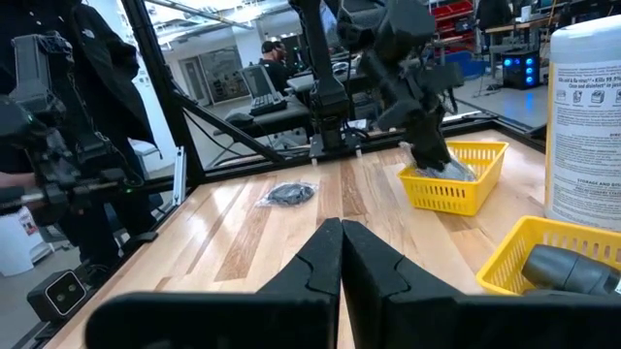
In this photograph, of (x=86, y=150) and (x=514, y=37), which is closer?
(x=86, y=150)

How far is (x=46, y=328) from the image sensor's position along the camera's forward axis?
1.291ft

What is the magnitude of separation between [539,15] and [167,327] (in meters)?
5.865

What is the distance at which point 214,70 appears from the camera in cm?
477.9

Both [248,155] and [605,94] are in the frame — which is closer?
[605,94]

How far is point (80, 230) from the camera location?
1057mm

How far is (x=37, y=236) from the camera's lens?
238.3 centimetres

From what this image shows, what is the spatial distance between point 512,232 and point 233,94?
5010 mm

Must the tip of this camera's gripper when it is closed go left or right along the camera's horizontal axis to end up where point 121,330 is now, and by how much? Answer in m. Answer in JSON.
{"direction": "left", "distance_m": 0.033}

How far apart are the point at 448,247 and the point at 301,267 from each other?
35.4 cm

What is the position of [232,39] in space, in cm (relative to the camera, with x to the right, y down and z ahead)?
(-116.4, -205.2, 470.7)

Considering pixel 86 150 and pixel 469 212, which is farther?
pixel 86 150

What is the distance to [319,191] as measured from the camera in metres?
0.612

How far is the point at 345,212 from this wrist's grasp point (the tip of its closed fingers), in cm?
40.6

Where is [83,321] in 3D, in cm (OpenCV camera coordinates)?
(-28.7, 18.3, 39.7)

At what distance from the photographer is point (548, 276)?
0.829 feet

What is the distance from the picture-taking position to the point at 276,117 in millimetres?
1157

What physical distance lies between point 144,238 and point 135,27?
451mm

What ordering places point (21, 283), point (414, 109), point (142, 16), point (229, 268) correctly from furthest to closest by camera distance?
point (21, 283) → point (142, 16) → point (229, 268) → point (414, 109)

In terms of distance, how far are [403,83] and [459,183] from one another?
158 millimetres

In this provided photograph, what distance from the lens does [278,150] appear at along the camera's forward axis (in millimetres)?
846

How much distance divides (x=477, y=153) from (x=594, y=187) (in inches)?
8.07

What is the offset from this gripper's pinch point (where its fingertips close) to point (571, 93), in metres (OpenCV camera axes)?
(0.241, -0.098, 0.192)

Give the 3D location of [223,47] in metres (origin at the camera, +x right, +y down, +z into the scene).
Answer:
(-1.299, -1.944, 4.725)

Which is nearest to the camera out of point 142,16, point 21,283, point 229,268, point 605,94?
point 605,94

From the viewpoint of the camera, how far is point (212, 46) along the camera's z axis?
4.693 meters

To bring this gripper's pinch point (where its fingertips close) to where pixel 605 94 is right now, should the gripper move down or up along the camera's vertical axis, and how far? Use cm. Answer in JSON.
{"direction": "up", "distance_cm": 9.2}
